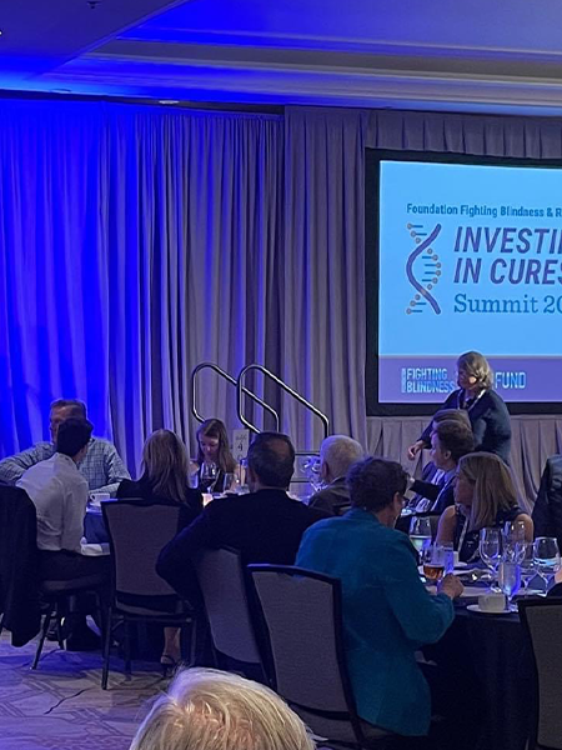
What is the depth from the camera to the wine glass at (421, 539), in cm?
526.6
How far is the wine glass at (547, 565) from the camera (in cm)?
473.8
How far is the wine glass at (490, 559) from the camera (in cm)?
463.3
